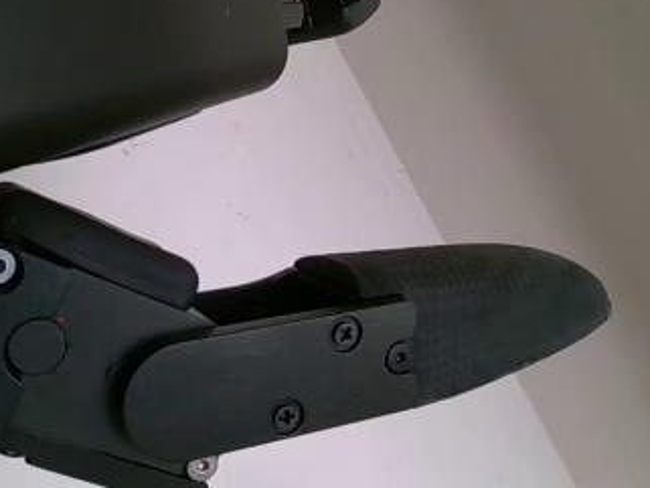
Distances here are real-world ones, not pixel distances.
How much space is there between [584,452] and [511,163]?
0.236 m

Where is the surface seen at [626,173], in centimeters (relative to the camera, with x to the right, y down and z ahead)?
(23.3, -5.5, 65.6)

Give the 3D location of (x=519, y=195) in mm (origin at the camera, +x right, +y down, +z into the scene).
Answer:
(155, -39, 668)

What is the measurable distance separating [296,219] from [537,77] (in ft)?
1.103

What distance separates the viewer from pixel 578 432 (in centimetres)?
65.2

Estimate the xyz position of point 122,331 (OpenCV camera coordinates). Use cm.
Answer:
(-2.0, 0.9, 7.7)

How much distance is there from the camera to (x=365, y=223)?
19.34 inches

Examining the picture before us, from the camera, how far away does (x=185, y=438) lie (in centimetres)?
8.1

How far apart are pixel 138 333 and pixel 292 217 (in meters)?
0.324

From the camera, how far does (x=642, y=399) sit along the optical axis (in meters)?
0.667

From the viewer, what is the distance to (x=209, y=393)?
3.17 inches

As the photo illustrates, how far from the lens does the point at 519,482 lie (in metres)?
0.467

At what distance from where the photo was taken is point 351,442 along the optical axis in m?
0.319

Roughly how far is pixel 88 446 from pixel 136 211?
8.31 inches

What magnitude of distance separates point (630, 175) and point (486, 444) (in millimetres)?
300

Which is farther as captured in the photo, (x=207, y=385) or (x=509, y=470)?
(x=509, y=470)

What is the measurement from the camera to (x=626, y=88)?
0.649 meters

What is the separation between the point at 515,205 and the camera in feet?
2.196

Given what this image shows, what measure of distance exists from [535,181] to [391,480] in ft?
1.281
